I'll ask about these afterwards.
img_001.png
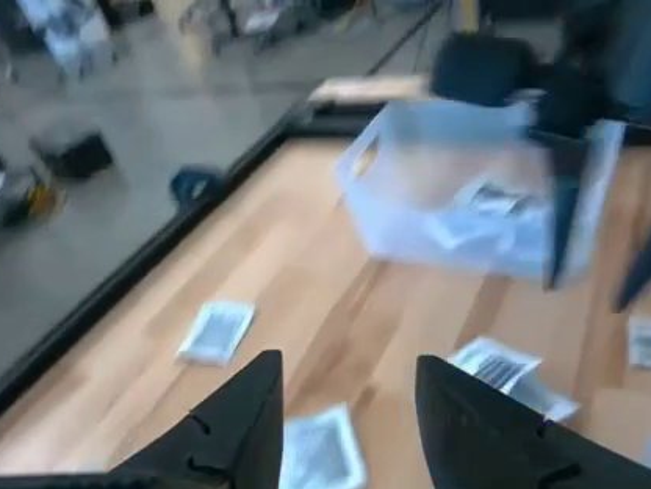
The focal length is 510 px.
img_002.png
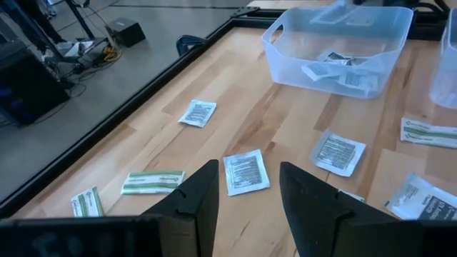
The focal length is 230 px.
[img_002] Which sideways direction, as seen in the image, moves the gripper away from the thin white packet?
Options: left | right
left
